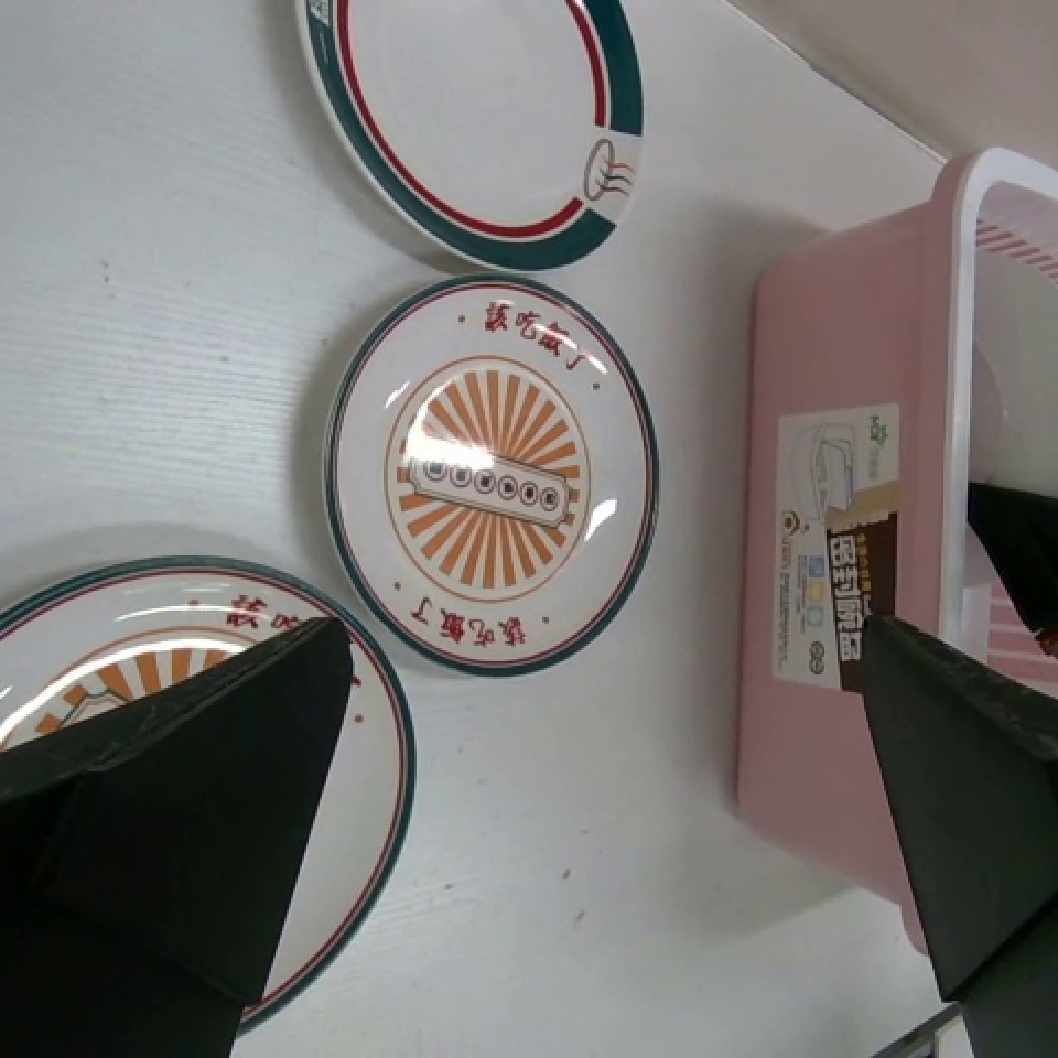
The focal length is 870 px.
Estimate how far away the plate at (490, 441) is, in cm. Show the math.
Real size ~ 17.4 cm
Edge pixels: (492, 276), (492, 673)
Size in pixels = 673 - 276 = 397 px
Depth = focal length * real size / size in pixels = 870 * 17.4 / 397 = 38.1 cm
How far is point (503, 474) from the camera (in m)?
0.395
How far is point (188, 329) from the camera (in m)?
0.306
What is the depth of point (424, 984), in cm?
38.3
